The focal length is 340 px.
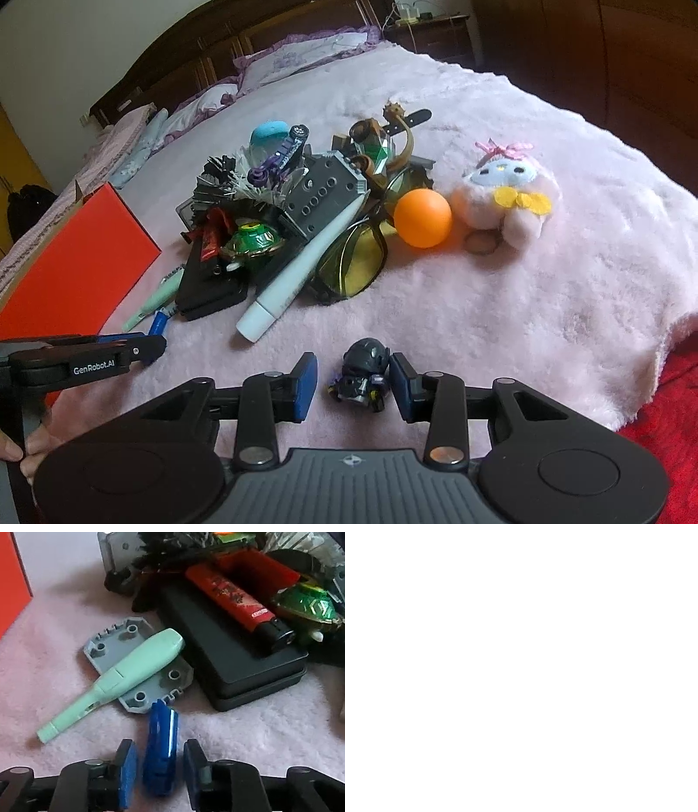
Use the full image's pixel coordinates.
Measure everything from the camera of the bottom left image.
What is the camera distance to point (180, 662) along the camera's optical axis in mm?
204

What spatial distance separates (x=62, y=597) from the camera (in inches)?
9.96

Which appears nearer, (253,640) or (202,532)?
(253,640)

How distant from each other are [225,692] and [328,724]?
0.214 feet

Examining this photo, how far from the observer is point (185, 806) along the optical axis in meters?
0.153

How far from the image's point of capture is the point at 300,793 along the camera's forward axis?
0.084m

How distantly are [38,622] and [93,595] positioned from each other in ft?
0.159

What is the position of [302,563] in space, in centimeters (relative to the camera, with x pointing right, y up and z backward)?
(8.5, 7.0, -20.3)

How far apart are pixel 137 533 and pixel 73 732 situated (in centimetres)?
14.8

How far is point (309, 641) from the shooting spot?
19.1 centimetres

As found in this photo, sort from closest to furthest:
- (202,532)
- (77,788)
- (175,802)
(77,788) < (175,802) < (202,532)

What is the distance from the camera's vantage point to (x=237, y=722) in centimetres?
18.3

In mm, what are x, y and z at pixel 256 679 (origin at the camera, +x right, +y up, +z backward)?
(45, -4, -181)

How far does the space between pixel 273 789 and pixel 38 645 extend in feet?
0.595

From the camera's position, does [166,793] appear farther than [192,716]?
No

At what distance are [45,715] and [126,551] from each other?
132 millimetres

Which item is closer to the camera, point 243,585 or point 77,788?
point 77,788

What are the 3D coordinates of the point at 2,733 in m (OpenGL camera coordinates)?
(-0.097, -0.036, -0.175)

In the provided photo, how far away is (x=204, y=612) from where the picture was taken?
0.685 ft

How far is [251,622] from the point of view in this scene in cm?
19.0

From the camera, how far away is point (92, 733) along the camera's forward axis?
0.178 metres

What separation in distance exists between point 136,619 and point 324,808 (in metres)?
0.177

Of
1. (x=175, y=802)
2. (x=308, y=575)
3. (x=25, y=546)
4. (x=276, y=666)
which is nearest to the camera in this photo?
(x=175, y=802)
